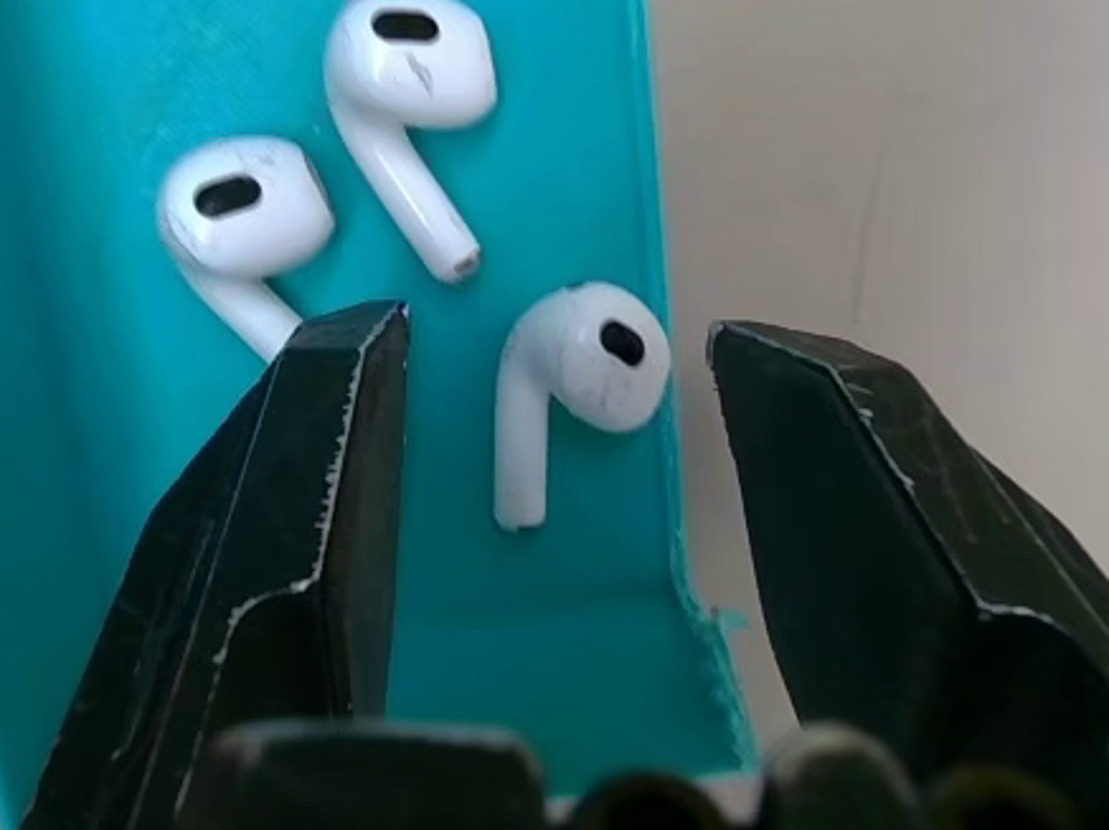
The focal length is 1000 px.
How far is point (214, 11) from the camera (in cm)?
11.4
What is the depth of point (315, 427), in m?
0.073
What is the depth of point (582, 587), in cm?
12.4
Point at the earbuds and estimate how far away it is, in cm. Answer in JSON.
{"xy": [562, 384], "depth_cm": 11.1}
